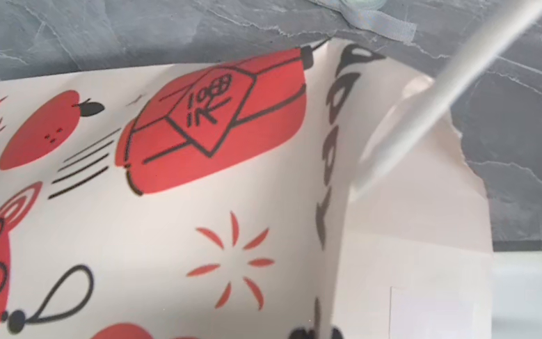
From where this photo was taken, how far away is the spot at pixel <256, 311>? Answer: roughly 13.8 centimeters
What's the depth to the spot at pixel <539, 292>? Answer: roughly 28.6 centimeters
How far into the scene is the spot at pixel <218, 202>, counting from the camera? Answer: roughly 15.8 centimeters
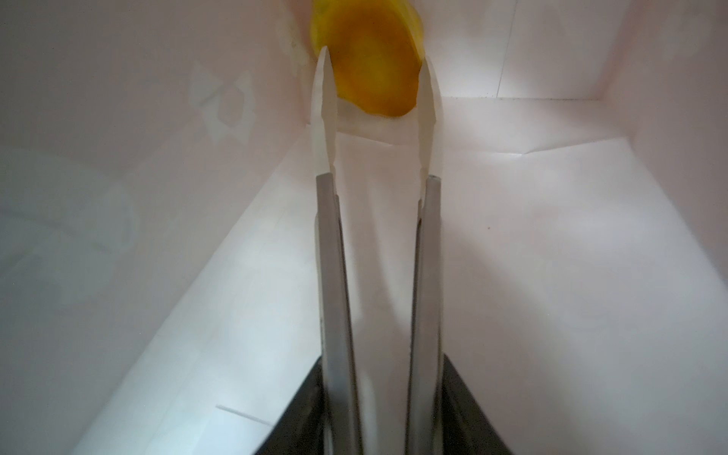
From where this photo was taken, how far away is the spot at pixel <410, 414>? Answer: roughly 8.0 centimeters
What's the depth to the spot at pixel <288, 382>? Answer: roughly 15.3 centimeters
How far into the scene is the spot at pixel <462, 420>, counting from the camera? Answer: roughly 6.2 centimeters
